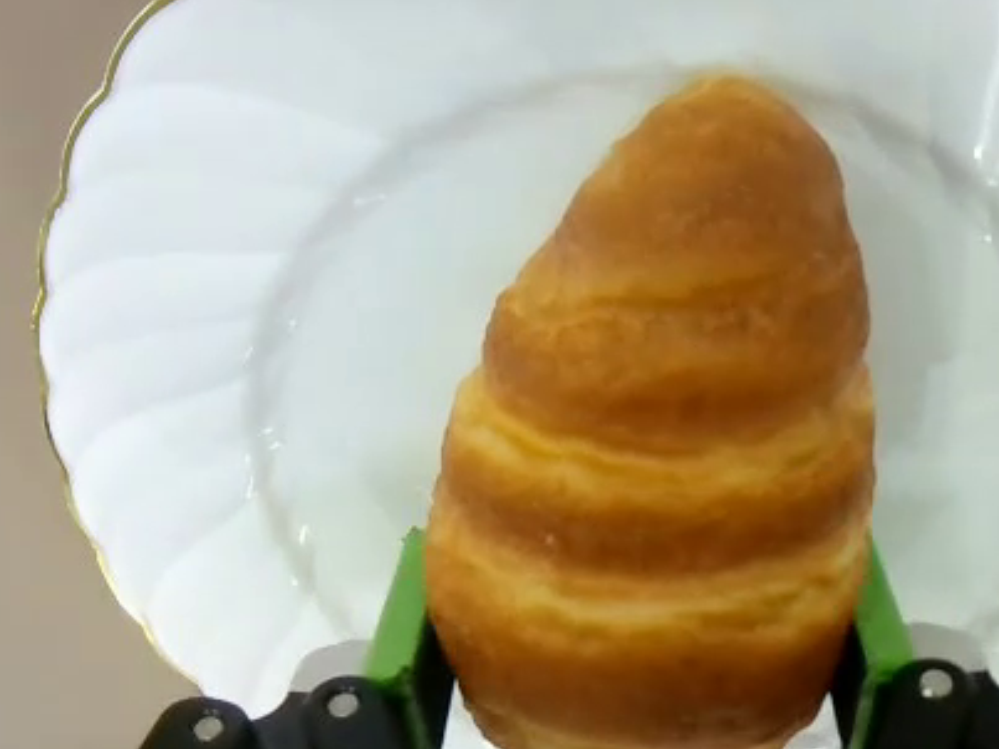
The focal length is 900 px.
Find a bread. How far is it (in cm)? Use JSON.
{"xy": [658, 432], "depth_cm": 10.1}
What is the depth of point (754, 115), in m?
0.103
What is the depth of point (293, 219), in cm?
12.8
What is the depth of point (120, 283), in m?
0.132
